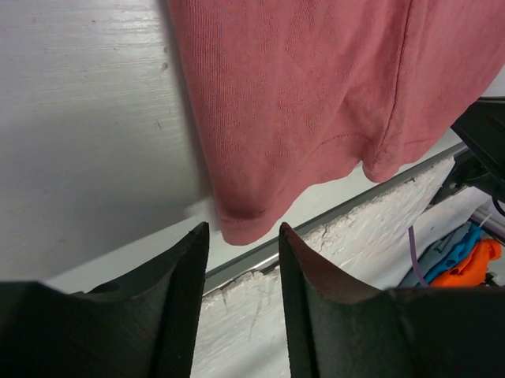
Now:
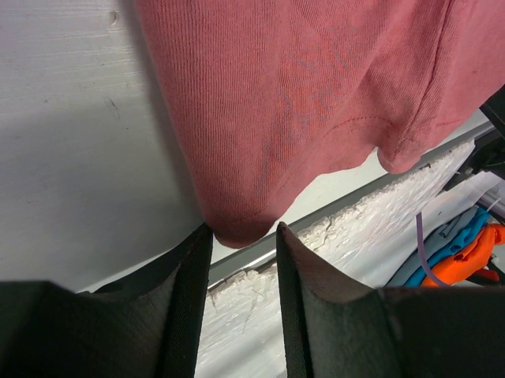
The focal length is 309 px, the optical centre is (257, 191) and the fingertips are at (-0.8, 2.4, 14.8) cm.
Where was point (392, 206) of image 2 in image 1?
[382, 217]
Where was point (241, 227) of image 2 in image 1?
[250, 225]
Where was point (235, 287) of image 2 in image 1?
[243, 286]
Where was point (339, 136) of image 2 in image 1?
[327, 150]
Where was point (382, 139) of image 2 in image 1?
[362, 152]
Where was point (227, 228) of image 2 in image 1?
[236, 226]
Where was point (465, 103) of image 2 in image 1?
[436, 124]
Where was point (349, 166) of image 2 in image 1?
[338, 176]
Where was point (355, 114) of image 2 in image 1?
[339, 132]
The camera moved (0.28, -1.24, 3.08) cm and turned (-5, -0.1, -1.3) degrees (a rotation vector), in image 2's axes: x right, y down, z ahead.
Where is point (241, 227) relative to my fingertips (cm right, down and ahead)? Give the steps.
In image 1: (250, 225)
Lens distortion: small
Without the rotation = (250, 225) rotated by (5, 0.1, 1.3) degrees = (250, 198)
Parallax in y = 198 − 227 = -29 px
Pixels from centre = 198 − 191 = 7 px
Depth = (focal length × move down − pixels from centre × move ahead) / parallax = (309 × (-1.24) − 7 × 3.08) / (-29) = (-383.16 − 21.56) / (-29) = -404.72 / (-29) = 14.0 cm
Right of the camera = (x − centre x) × depth / focal length = (241 − 257) × 14.0 / 309 = -0.7 cm
Down from the camera = (y − centre y) × depth / focal length = (227 − 191) × 14.0 / 309 = 1.6 cm
Offset = (right, down, depth) − fingertips = (-0.7, 1.6, 14.0) − (-0.8, 2.4, 14.8) = (0.1, -0.8, -0.8) cm
Between the fingers? maybe
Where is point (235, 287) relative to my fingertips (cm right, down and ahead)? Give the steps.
In image 1: (243, 286)
Lens distortion: small
Without the rotation = (243, 286) rotated by (5, 0.1, 1.3) degrees = (242, 257)
Parallax in y = 257 − 287 = -30 px
Pixels from centre = 257 − 191 = 66 px
Depth = (focal length × move down − pixels from centre × move ahead) / parallax = (309 × (-1.24) − 66 × 3.08) / (-30) = (-383.16 − 203.28) / (-30) = -586.44 / (-30) = 19.5 cm
Right of the camera = (x − centre x) × depth / focal length = (235 − 257) × 19.5 / 309 = -1.4 cm
Down from the camera = (y − centre y) × depth / focal length = (287 − 191) × 19.5 / 309 = 6.1 cm
Offset = (right, down, depth) − fingertips = (-1.4, 6.1, 19.5) − (-0.8, 2.4, 14.8) = (-0.6, 3.7, 4.7) cm
Between the fingers? no
